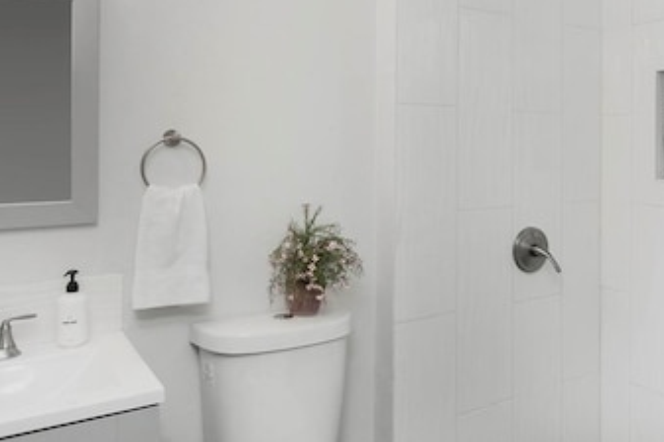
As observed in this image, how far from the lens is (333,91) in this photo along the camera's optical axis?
210cm

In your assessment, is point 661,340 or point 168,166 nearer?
point 168,166

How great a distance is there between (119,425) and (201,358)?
19.9 inches

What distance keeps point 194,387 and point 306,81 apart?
939 mm

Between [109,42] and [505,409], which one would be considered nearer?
[109,42]

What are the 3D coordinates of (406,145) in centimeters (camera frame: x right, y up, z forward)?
(24, 24, 209)

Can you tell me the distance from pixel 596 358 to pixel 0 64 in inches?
85.9

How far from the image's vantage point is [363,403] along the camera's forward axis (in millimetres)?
2203

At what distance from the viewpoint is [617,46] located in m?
2.41

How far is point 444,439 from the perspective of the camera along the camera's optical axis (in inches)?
86.6

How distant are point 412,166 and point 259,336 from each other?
70 cm

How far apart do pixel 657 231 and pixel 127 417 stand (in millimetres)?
1834

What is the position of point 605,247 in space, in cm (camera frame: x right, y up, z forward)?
(107, -11, 251)

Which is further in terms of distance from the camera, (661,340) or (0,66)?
(661,340)

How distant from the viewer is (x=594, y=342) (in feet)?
8.28

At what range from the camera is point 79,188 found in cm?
180

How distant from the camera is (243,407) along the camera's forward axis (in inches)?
72.6

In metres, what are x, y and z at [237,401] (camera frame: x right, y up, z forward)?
(-0.24, -0.48, 1.85)

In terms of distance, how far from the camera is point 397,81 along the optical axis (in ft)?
6.80

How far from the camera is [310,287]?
1933mm

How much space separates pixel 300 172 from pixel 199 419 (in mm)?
758
